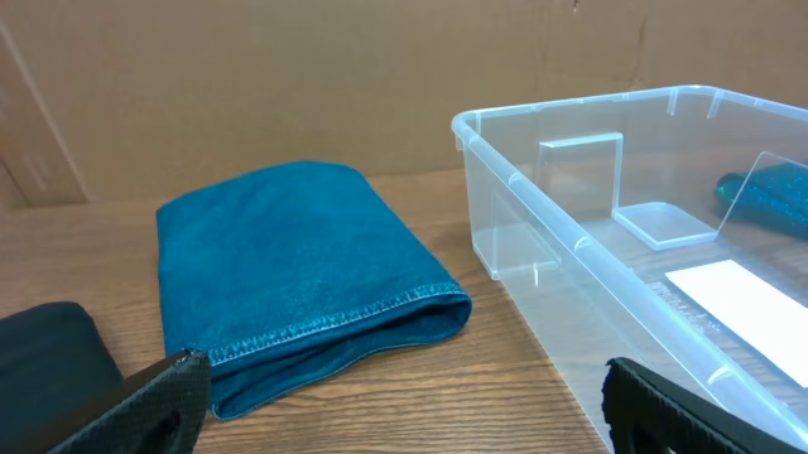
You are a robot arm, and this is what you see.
Operator: What side-to-side motion aligns the claw with the cloth at x=304, y=284? (in centimeters) Digits only. Count left as positive.
Robot: 7.5
Operator: How far away along the pointing direction is the cloth at x=304, y=284 from the gripper fingertips? (in centimeters) Digits only.
Robot: 18.3
